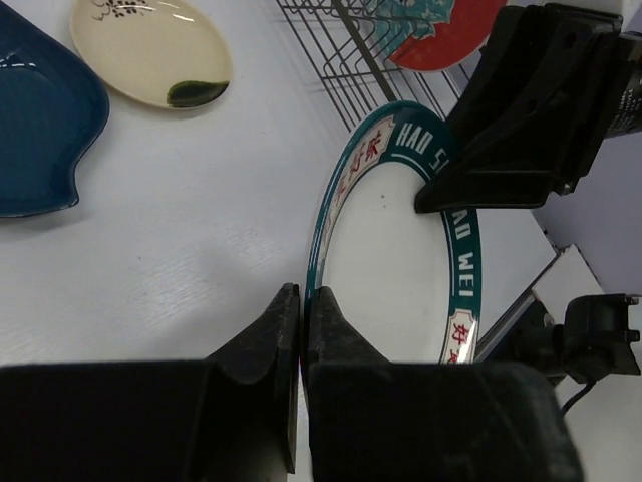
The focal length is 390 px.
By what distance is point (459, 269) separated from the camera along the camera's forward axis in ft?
0.905

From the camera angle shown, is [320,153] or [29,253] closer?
[29,253]

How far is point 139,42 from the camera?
39.5 cm

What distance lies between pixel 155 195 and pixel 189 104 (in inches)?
3.98

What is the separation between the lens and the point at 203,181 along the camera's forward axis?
383mm

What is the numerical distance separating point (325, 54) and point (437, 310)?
42.1cm

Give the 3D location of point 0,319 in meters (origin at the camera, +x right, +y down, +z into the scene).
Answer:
(-0.225, 0.051, 0.270)

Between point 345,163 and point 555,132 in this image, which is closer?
point 345,163

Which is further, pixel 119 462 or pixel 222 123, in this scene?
pixel 222 123

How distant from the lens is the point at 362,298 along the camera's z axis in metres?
0.201

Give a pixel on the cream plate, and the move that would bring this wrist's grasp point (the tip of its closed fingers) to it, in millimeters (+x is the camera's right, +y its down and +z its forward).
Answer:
(151,56), offset (-170, -211, 248)

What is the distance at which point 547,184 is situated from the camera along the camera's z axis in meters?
0.230

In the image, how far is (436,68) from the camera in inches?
21.64

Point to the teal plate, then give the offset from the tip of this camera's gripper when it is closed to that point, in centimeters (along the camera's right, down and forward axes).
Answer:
(30, 131), offset (-22.3, -10.7, 15.4)

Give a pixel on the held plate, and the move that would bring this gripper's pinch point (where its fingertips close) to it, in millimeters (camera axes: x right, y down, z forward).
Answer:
(391,261), offset (45, -8, 75)

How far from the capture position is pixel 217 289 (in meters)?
0.355

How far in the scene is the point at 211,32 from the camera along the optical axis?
0.445 metres

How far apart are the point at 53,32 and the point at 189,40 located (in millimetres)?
127

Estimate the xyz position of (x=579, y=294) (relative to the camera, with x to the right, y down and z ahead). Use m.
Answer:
(0.436, 0.081, 0.664)

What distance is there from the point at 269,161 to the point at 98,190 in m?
0.172
